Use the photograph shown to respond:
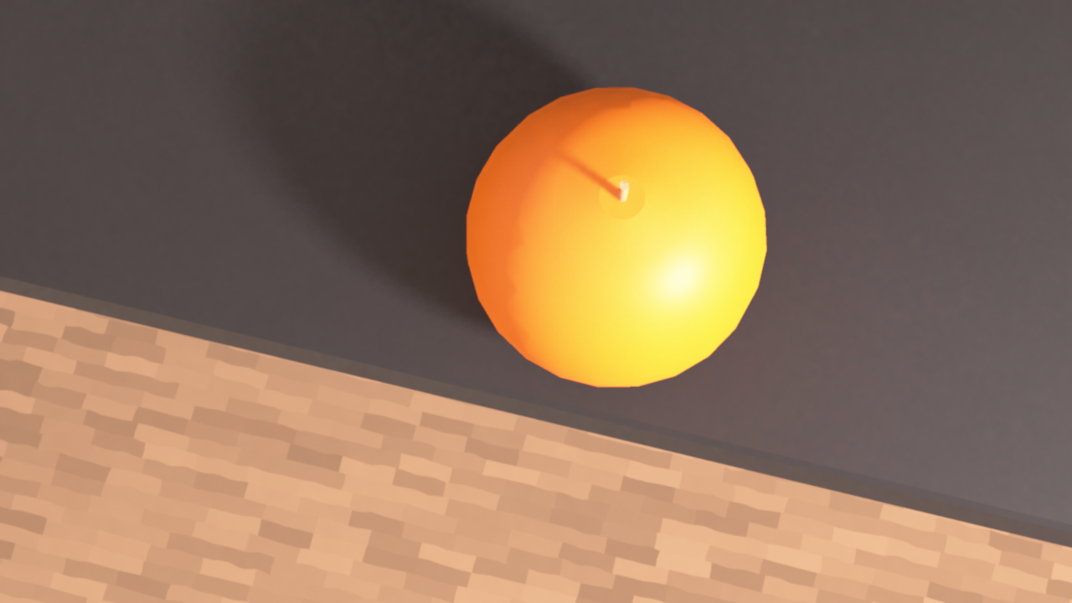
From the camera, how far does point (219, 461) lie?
57.89 inches

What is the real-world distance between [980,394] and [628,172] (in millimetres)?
140

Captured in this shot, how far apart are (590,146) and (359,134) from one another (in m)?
0.106

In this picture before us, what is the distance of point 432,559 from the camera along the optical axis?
145.1cm

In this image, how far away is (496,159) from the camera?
1.568 ft

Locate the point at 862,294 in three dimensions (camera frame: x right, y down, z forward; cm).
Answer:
(9.9, -0.2, 52.8)

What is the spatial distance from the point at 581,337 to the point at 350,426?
3.391ft

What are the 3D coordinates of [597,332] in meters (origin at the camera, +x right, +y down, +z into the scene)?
(0.016, 0.008, 0.460)

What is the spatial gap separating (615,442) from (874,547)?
0.232m

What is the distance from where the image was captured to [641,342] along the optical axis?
46.2 centimetres

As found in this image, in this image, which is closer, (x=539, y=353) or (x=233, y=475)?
(x=539, y=353)

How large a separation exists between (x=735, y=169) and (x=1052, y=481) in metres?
0.140

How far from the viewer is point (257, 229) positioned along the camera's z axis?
533 millimetres

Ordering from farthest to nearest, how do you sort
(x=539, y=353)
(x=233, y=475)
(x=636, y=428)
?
(x=233, y=475)
(x=636, y=428)
(x=539, y=353)

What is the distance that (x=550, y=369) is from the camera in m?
0.485

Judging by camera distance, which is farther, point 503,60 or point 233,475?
point 233,475

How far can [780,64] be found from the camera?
545 mm

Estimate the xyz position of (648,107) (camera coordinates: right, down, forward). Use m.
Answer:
(0.030, -0.052, 0.470)

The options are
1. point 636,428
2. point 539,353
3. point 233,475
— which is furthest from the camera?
point 233,475

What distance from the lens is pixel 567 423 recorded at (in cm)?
54.0

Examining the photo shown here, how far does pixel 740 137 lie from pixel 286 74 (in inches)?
5.62

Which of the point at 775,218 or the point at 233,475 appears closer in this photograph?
the point at 775,218

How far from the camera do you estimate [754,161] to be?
538 mm
